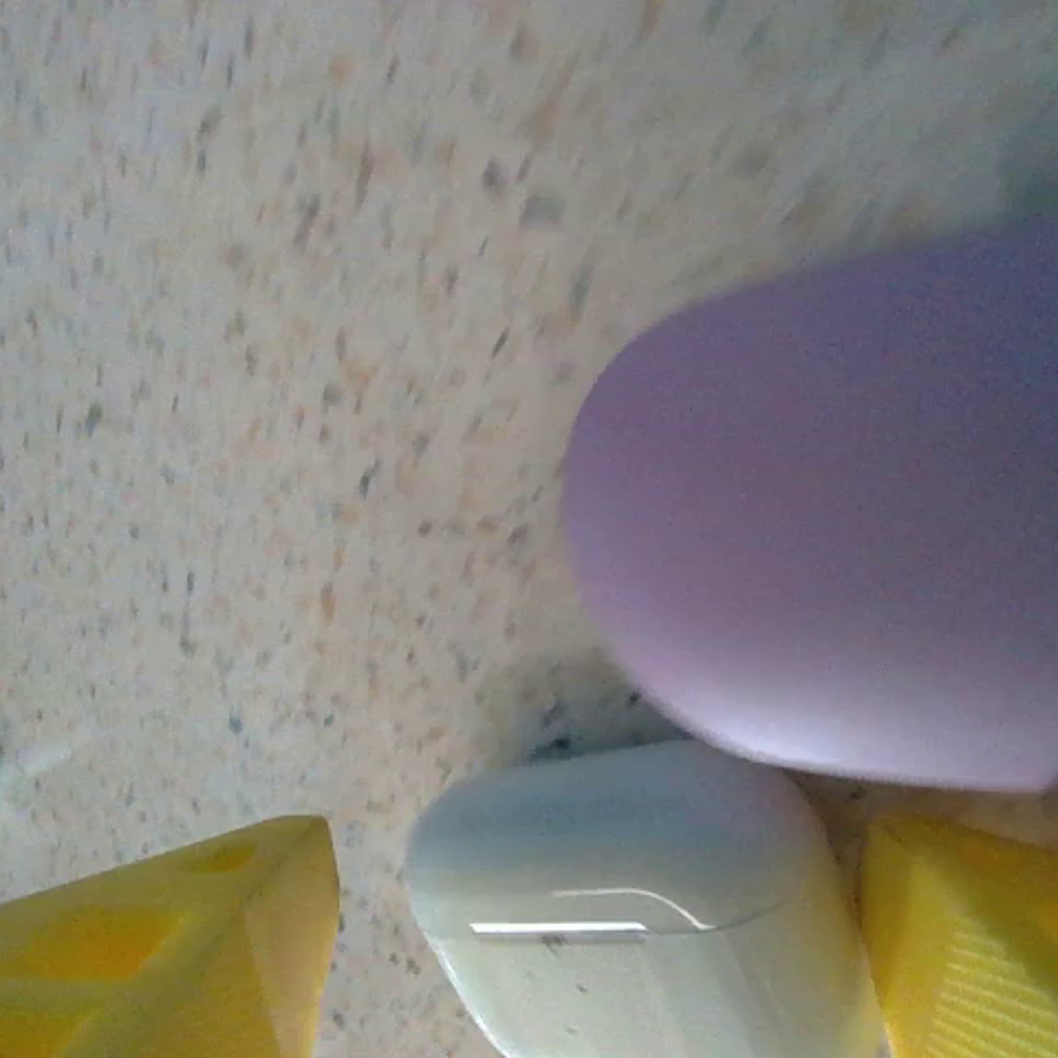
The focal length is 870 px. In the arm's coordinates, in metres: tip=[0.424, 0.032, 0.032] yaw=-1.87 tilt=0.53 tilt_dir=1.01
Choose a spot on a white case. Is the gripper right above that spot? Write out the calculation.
White case: pixel (633, 907)
Where the gripper would land: (595, 858)
Error right in the picture ≈ 0.006 m
Error up in the picture ≈ -0.002 m
Picture right, in the arm's axes = (cos(yaw), sin(yaw)) = (cos(-1.87), sin(-1.87)) = (-0.295, -0.956)
Picture up, in the arm's axes = (-sin(yaw), cos(yaw)) = (0.956, -0.295)
Move = error right * picture right + error up * picture up = 0.006 * (-0.295, -0.956) + (-0.002) * (0.956, -0.295) = (-0.004, -0.005) m
New position = tip + move = (0.424, 0.032) + (-0.004, -0.005) = (0.420, 0.027) m
Length of the move = sqrt((-0.004)^2 + (-0.005)^2) = 0.006 m
Lined up (within 0.02 m)? 0.006 < 0.02, so yes
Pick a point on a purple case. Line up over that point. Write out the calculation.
Purple case: pixel (913, 549)
Where the gripper would land: (595, 858)
Error right in the picture ≈ 0.030 m
Error up in the picture ≈ 0.042 m
Picture right, in the arm's axes = (cos(yaw), sin(yaw)) = (cos(-1.87), sin(-1.87)) = (-0.295, -0.956)
Picture up, in the arm's axes = (-sin(yaw), cos(yaw)) = (0.956, -0.295)
Move = error right * picture right + error up * picture up = 0.030 * (-0.295, -0.956) + 0.042 * (0.956, -0.295) = (0.031, -0.041) m
New position = tip + move = (0.424, 0.032) + (0.031, -0.041) = (0.455, -0.009) m
Length of the move = sqrt(0.031^2 + (-0.041)^2) = 0.051 m
Lined up already (within 0.02 m)? 0.051 >= 0.02, so no
